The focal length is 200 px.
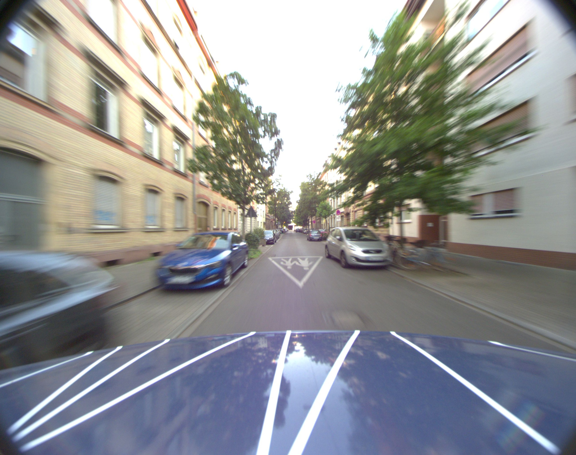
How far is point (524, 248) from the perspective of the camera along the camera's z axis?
7.23m

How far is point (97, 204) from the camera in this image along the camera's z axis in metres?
7.07

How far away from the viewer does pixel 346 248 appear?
25.1ft

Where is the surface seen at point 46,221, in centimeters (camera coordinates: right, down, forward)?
(-657, -22, 548)

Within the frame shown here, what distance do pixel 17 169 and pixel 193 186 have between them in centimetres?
857

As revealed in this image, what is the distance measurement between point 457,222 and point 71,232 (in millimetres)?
15514

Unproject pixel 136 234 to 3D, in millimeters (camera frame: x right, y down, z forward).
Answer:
(-6492, 207, 8603)

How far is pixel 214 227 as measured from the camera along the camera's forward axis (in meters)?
17.9

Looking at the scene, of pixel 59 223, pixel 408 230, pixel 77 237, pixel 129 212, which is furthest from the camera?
pixel 408 230

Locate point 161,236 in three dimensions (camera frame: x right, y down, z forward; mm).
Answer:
(-6472, 325, 10283)

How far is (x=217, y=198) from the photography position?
1803 cm

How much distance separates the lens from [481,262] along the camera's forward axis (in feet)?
28.1

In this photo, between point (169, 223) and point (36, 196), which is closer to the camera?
point (36, 196)

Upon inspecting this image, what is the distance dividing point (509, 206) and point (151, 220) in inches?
602

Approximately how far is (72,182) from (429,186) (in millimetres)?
10258

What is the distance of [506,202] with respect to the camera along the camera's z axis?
7.87 metres

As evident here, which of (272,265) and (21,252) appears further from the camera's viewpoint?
(272,265)

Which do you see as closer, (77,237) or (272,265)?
(77,237)

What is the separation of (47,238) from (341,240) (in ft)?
30.1

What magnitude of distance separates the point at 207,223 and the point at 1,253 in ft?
37.7

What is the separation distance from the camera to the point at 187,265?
537cm

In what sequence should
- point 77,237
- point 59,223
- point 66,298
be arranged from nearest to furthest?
1. point 66,298
2. point 59,223
3. point 77,237

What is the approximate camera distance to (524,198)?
23.7ft
